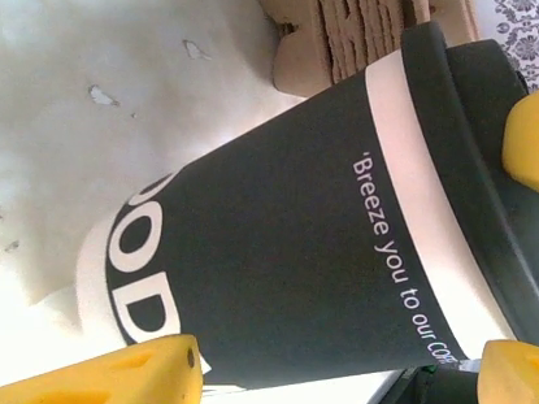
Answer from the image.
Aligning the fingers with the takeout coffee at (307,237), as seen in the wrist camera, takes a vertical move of 14 mm up.
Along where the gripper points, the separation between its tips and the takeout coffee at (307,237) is 21 mm.
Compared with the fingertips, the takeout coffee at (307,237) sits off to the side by 7 mm to the left.
